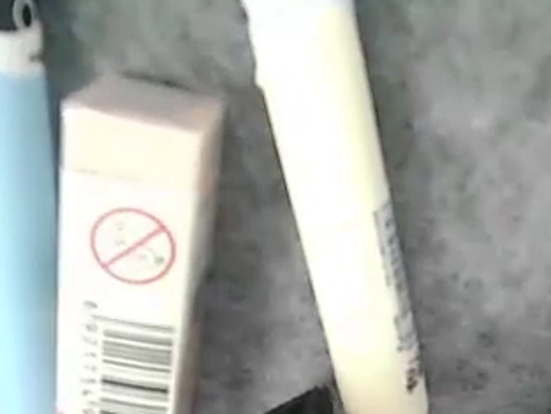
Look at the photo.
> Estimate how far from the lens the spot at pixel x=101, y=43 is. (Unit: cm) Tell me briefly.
The spot at pixel x=101, y=43 sits 10.4 centimetres from the camera.
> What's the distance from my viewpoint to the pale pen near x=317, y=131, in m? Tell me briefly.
In this image, the depth of the pale pen near x=317, y=131 is roughly 0.094 metres.
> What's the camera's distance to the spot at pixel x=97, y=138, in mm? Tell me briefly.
Relative to the camera, the spot at pixel x=97, y=138 sits at a depth of 93 millimetres.
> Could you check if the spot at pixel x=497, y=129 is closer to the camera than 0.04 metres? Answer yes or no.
no
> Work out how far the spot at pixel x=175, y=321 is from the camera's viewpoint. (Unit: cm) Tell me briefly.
The spot at pixel x=175, y=321 has a depth from the camera of 10.0 centimetres.
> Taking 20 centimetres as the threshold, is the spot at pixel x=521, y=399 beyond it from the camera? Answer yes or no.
no
